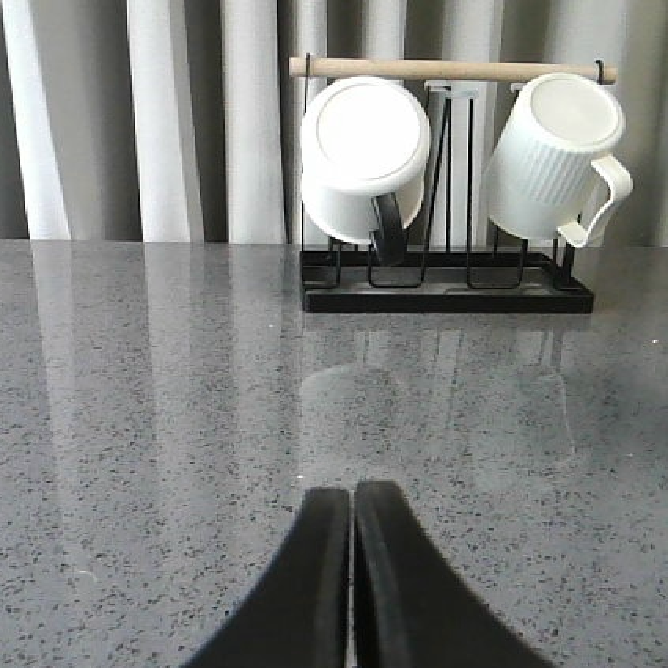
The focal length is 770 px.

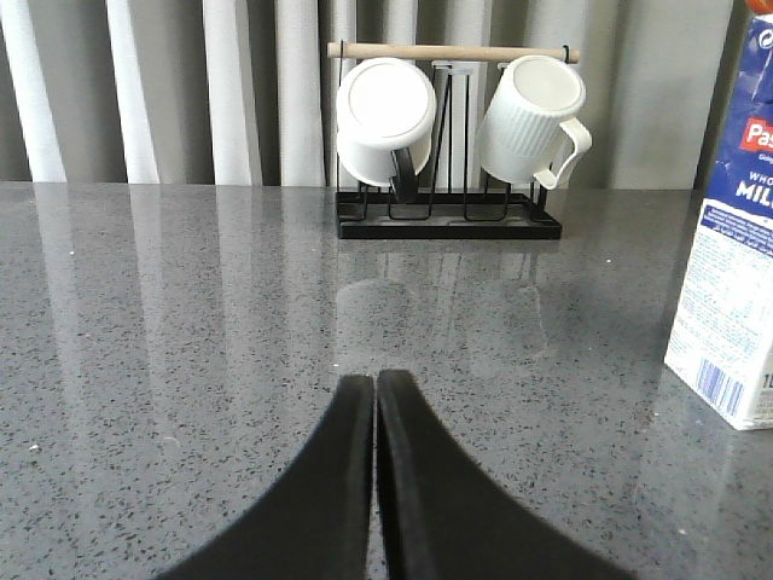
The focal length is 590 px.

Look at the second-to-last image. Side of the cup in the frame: right.
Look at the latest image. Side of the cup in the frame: right.
